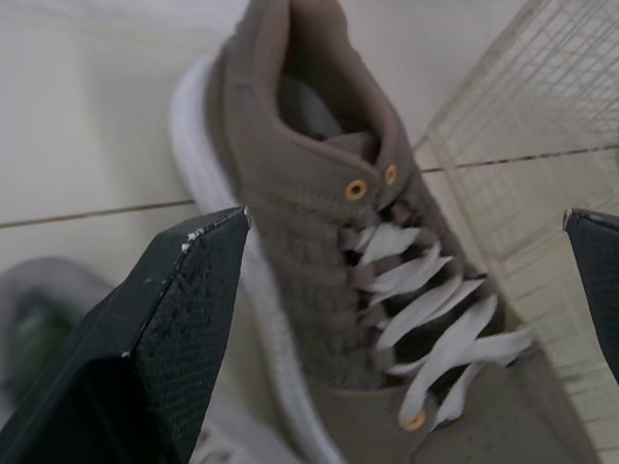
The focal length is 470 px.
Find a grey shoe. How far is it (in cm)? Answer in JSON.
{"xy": [421, 377], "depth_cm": 16.7}
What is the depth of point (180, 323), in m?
0.07
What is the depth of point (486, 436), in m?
0.17
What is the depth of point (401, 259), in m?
0.18
